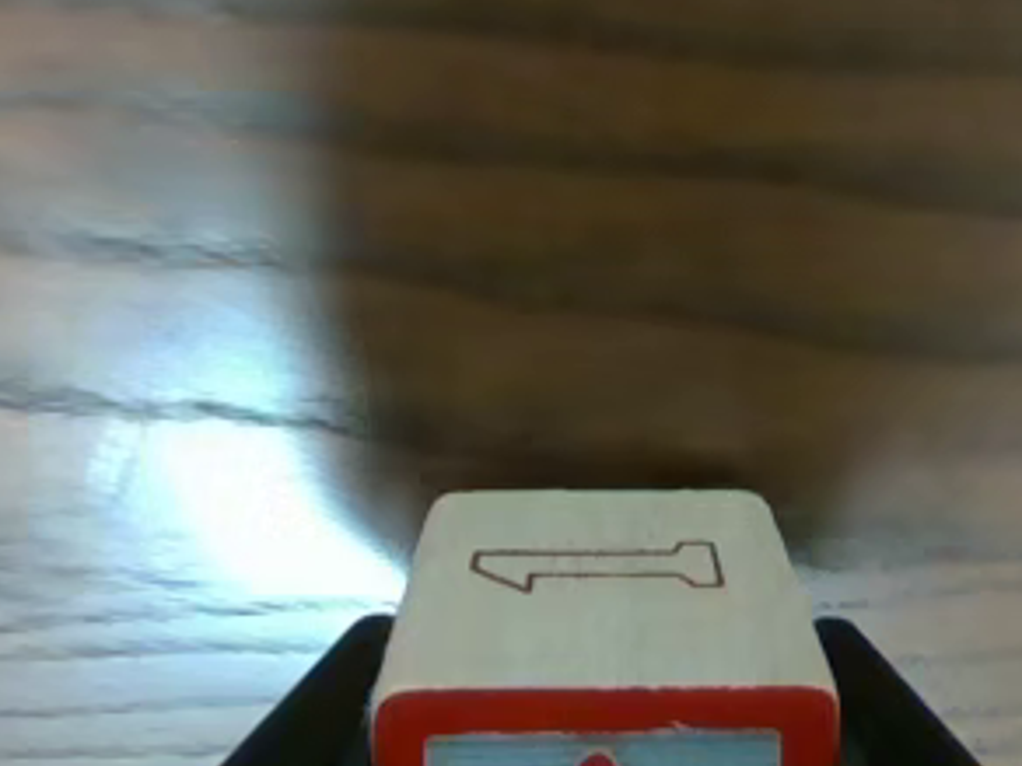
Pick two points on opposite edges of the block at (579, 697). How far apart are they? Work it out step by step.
Actual size ~ 2.9 cm
Opposite edges: (376, 697), (834, 697)
Apparent size = 834 - 376 = 458 px
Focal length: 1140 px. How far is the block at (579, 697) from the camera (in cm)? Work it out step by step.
Depth = focal length * actual size / apparent size = 1140 * 2.9 / 458 = 7.2 cm
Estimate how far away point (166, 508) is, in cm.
10.2
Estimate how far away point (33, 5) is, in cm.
8.8
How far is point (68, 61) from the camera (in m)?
0.09
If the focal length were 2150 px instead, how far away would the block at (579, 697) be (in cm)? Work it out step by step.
Depth = focal length * actual size / apparent size = 2150 * 2.9 / 458 = 13.6 cm
